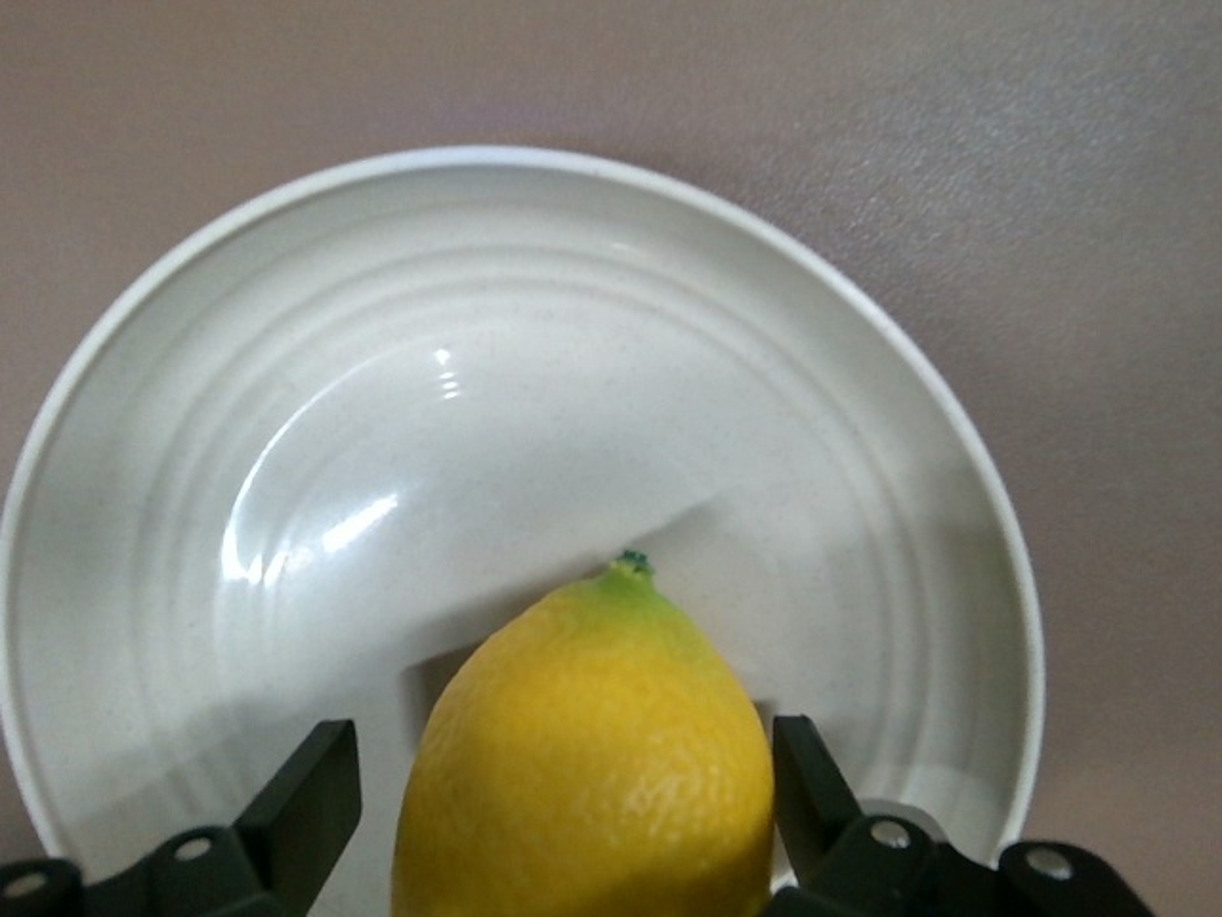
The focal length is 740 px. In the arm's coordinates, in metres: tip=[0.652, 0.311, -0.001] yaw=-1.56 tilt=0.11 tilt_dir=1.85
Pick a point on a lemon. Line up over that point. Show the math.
Lemon: at (589, 755)
Spot straight below the gripper: (567, 730)
Error right in the image ≈ 0.013 m
Error up in the image ≈ 0.026 m (measured parallel to the ground, though from here the point appears below the landing spot)
Image right, in the arm's axes = (cos(yaw), sin(yaw)) = (cos(-1.56), sin(-1.56)) = (0.011, -1.000)
Image up, in the arm's axes = (-sin(yaw), cos(yaw)) = (1.000, 0.011)
Move = error right × image right + error up × image up = 0.013 × (0.011, -1.000) + 0.026 × (1.000, 0.011) = (0.026, -0.013) m
Goal = tip + move = (0.652, 0.311) + (0.026, -0.013) = (0.678, 0.298) m
Length of the move = √(0.026² + (-0.013)²) = 0.029 m
Lined up before moving (within 0.02 m)? 0.029 ≥ 0.02, so no
